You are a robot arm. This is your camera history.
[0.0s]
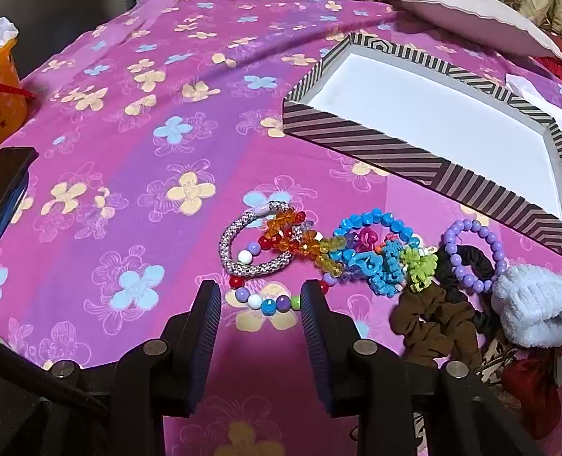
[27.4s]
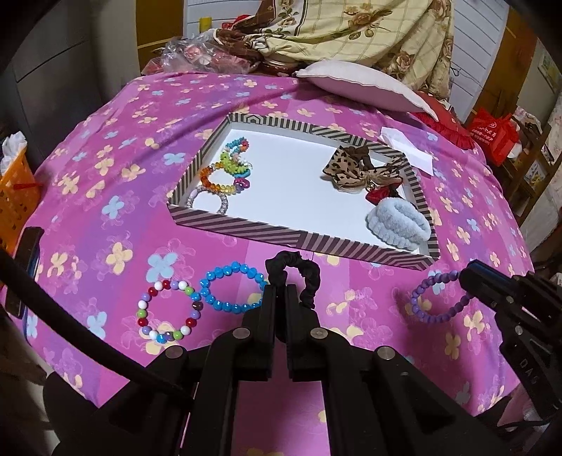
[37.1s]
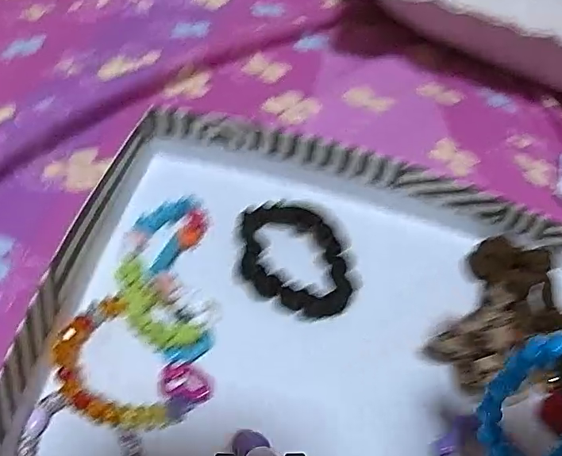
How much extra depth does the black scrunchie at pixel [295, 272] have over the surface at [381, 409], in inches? Relative to the camera, the black scrunchie at pixel [295, 272] is deeper than the surface at [381, 409] by 1.7 inches.
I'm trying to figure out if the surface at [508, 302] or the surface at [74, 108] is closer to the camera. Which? The nearer to the camera, of the surface at [508, 302] and the surface at [74, 108], is the surface at [508, 302].
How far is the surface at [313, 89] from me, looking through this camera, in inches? The depth of the surface at [313, 89] is 15.4 inches.
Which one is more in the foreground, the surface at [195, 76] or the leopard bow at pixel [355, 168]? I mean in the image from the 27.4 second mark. Out of the surface at [195, 76] and the leopard bow at pixel [355, 168], closest to the camera is the leopard bow at pixel [355, 168].
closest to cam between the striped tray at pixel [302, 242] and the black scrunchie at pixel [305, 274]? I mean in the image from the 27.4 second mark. Depth-wise, of the striped tray at pixel [302, 242] and the black scrunchie at pixel [305, 274], the nearer is the black scrunchie.
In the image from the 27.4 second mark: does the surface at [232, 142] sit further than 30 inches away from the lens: no
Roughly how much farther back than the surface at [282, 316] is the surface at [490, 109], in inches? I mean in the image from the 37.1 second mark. From the viewpoint, the surface at [490, 109] is farther than the surface at [282, 316] by approximately 8.6 inches.
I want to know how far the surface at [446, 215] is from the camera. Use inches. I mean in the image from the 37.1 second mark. As far as I can tell, the surface at [446, 215] is 11.5 inches from the camera.
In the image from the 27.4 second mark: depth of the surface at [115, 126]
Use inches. The camera is separated from the surface at [115, 126] by 14.2 inches.
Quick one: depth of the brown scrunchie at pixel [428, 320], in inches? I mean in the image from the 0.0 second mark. Relative to the camera, the brown scrunchie at pixel [428, 320] sits at a depth of 6.9 inches.
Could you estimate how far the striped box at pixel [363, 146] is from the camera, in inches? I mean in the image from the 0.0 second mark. The distance between the lens and the striped box at pixel [363, 146] is 10.1 inches.
